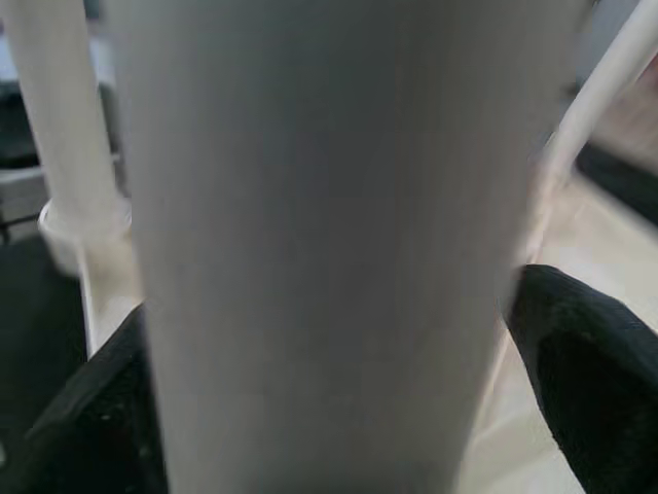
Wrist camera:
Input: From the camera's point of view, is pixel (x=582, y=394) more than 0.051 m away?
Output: Yes.
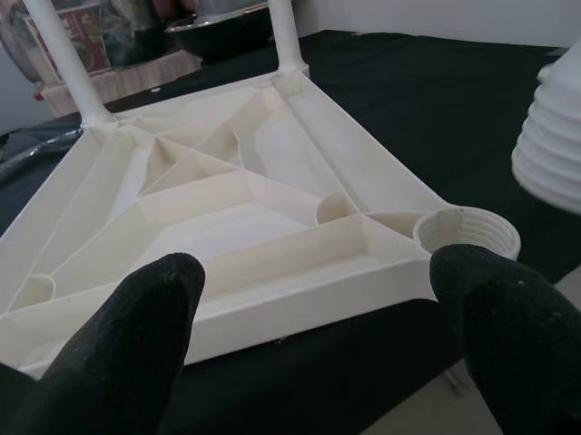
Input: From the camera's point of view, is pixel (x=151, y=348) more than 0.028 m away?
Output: Yes.
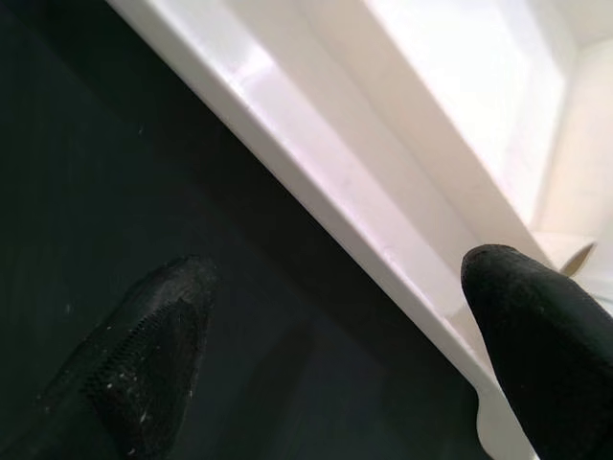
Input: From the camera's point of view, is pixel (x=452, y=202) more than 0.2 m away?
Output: No.
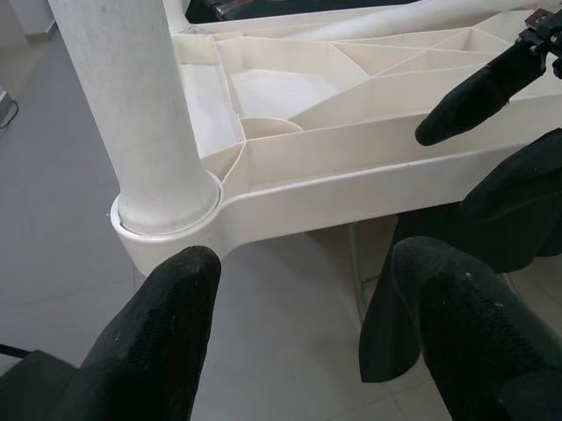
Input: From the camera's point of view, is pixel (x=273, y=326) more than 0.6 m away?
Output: Yes.
